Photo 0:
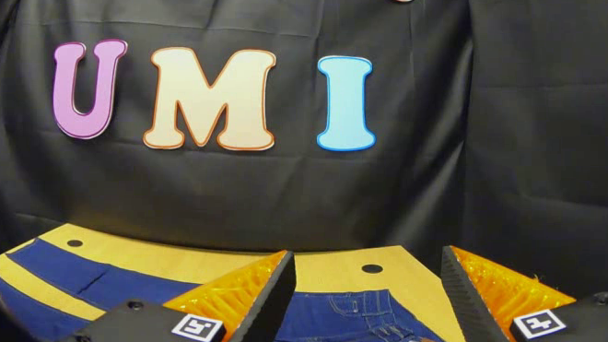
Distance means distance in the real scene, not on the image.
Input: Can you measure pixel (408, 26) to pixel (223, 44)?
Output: 63.4 centimeters
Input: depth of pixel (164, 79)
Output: 73.3 centimeters
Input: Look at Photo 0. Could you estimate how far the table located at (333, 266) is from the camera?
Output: 78.3 centimeters
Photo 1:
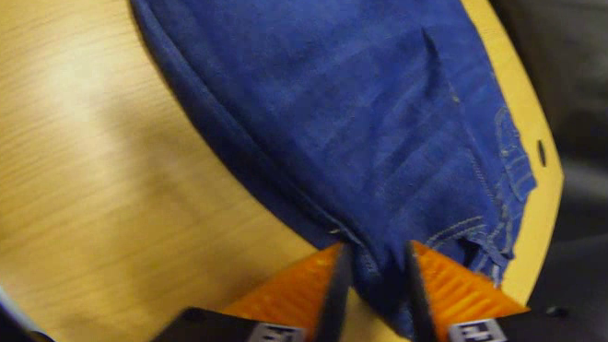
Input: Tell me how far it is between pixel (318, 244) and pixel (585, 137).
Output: 69.6 centimeters
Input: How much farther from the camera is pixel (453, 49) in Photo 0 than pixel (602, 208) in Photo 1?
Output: 41.5 centimeters
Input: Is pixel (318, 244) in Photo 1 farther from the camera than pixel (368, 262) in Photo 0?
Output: Nope
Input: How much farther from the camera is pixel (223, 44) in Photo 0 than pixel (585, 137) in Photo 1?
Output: 32.2 centimeters
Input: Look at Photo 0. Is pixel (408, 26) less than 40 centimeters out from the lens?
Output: Nope
